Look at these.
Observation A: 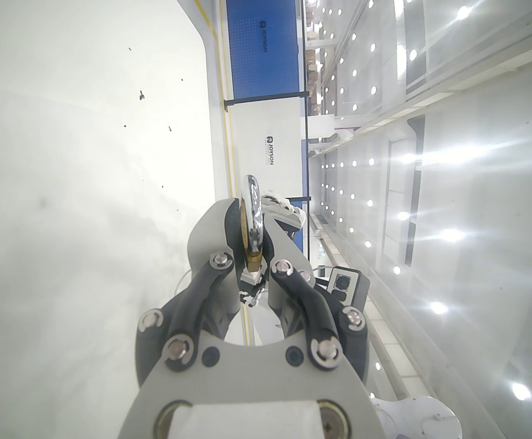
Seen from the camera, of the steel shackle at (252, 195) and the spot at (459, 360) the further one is the spot at (459, 360).
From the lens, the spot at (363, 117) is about 501 cm away.
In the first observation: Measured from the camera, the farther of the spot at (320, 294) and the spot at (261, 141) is the spot at (261, 141).
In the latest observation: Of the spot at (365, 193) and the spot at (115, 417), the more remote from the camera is the spot at (365, 193).
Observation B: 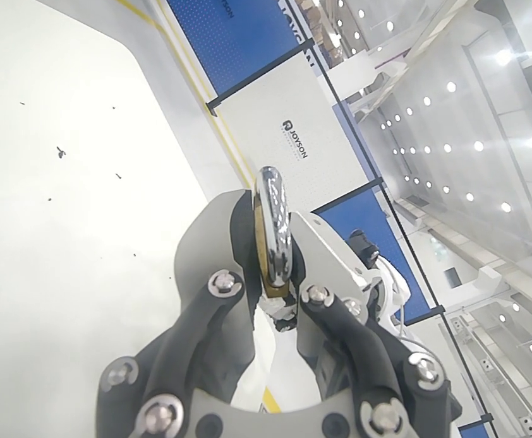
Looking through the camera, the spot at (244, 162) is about 307 cm away.
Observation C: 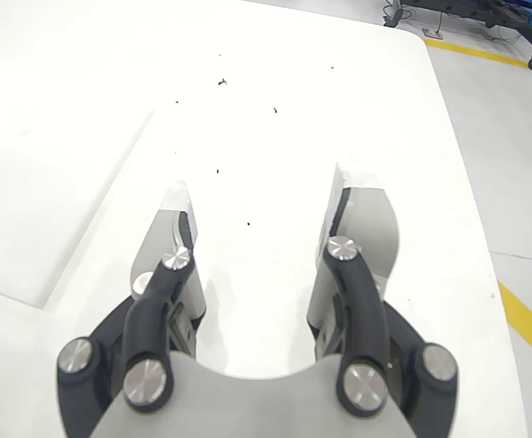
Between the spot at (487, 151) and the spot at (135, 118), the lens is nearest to the spot at (135, 118).
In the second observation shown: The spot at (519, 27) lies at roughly 338 cm from the camera.
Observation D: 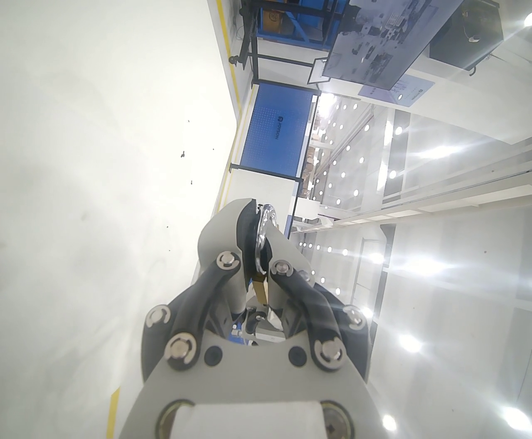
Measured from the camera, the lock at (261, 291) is 12 cm away.
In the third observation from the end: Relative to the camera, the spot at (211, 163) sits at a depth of 252 cm.
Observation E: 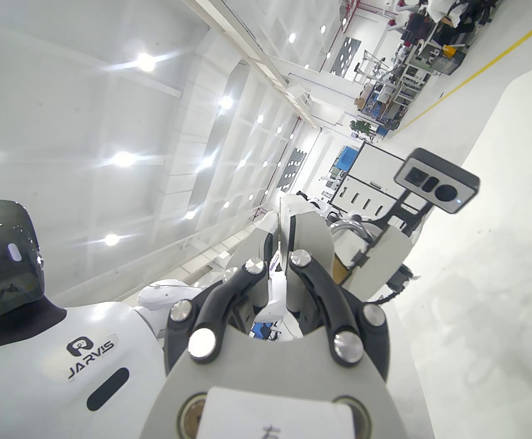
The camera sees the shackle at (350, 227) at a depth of 19 cm.
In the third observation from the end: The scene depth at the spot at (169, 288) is 8 cm.
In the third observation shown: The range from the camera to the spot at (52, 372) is 17 cm.
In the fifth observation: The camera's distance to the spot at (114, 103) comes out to 238 cm.
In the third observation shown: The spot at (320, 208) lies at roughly 25 cm from the camera.
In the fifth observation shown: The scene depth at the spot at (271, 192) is 679 cm.
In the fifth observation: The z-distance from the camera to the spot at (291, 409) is 4 cm.
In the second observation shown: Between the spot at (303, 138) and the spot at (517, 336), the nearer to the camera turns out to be the spot at (303, 138).
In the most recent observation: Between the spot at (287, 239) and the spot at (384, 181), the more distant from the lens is the spot at (384, 181).
